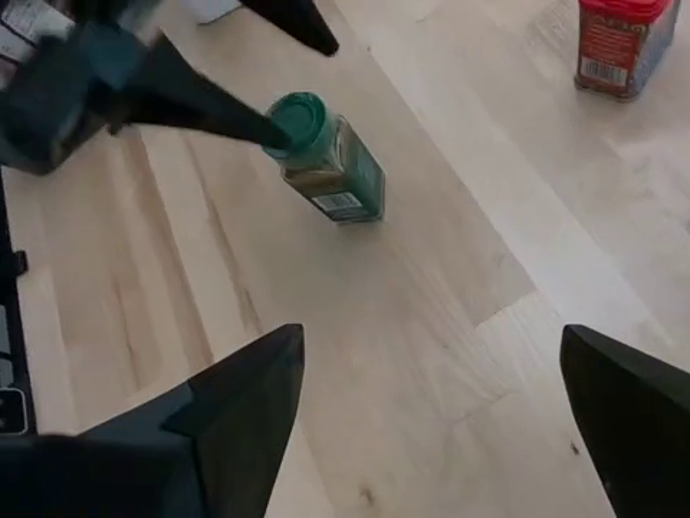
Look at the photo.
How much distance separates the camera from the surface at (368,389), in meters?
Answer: Close to 0.316 m.
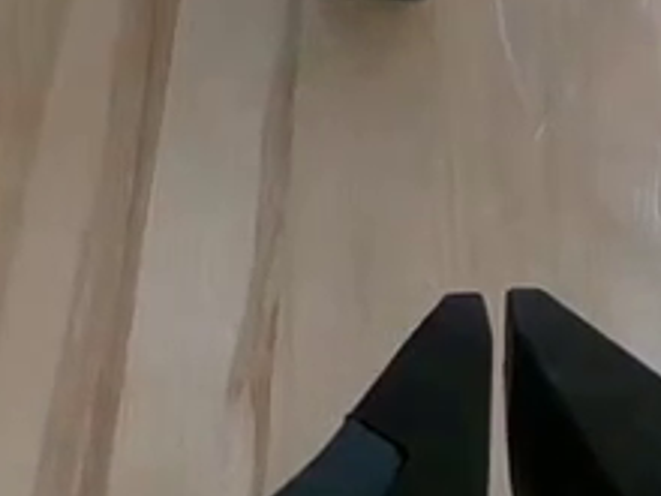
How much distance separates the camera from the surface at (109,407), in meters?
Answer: Close to 0.297 m.
